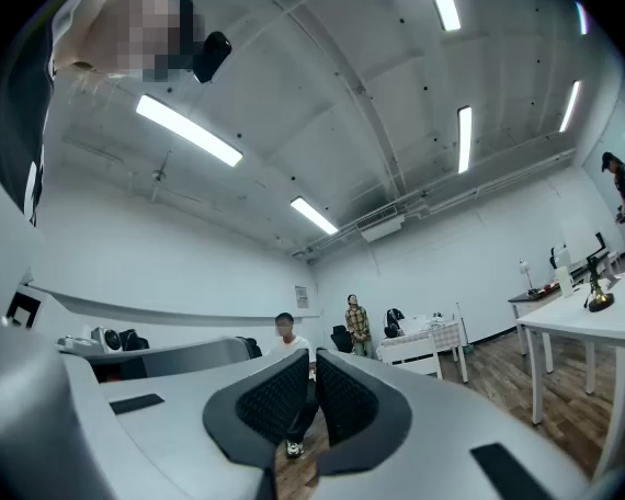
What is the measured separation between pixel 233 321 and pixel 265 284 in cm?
101.6

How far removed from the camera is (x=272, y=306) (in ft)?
10.158

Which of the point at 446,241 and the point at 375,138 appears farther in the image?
the point at 446,241

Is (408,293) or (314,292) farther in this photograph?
(314,292)

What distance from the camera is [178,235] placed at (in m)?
2.105

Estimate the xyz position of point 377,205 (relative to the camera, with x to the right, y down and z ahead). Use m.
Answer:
(1.561, -1.084, 3.765)

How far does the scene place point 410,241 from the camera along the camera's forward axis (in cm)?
353.8

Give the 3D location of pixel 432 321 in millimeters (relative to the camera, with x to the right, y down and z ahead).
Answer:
(1522, 880, 1680)

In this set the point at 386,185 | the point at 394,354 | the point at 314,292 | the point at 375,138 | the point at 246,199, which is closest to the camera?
the point at 394,354

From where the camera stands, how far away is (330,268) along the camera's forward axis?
4.581 metres

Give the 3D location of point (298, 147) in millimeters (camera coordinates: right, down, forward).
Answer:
(-206, -1557, 2299)

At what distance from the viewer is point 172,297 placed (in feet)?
5.666

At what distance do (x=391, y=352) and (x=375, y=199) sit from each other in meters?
3.338

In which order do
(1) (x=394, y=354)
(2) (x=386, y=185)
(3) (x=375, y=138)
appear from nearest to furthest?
(1) (x=394, y=354) → (3) (x=375, y=138) → (2) (x=386, y=185)

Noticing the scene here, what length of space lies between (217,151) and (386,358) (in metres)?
2.438

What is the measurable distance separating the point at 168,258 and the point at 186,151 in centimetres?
148.5

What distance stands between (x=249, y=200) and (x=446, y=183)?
164.24 inches

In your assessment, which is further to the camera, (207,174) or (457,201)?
(457,201)

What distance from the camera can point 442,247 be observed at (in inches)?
121.10

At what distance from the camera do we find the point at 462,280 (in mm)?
2656

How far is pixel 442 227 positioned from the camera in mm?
3174

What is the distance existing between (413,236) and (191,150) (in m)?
4.499

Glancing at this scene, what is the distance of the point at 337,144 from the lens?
7.740 ft
